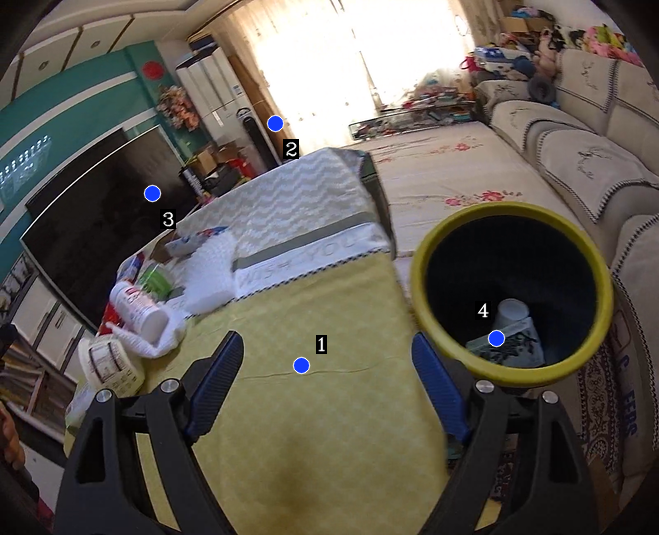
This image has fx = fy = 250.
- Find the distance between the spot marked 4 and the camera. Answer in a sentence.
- In this image, the depth of the spot marked 4 is roughly 25.0 centimeters.
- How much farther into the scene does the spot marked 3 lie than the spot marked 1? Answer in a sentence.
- The extra depth of the spot marked 3 over the spot marked 1 is 141.2 centimeters.
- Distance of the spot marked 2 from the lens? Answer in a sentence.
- Seen from the camera, the spot marked 2 lies at a depth of 246.2 centimeters.
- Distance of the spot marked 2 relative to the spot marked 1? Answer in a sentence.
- Taking depth into account, the spot marked 1 and the spot marked 2 are 290.4 centimeters apart.
